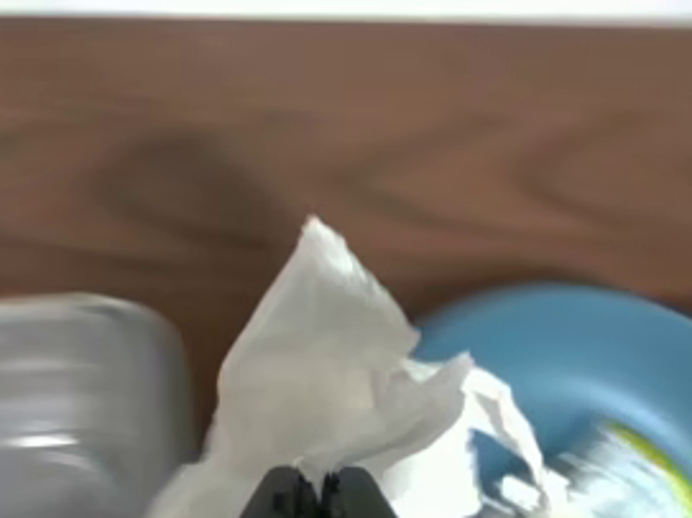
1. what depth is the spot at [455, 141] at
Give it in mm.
409 mm.
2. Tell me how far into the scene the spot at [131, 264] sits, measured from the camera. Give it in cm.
34.2 cm.
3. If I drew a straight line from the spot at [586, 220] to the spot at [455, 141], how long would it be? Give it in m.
0.073 m.
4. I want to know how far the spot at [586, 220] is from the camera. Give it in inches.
15.8 in.
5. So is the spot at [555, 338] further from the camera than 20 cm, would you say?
Yes.
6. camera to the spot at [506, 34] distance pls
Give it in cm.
45.1 cm.
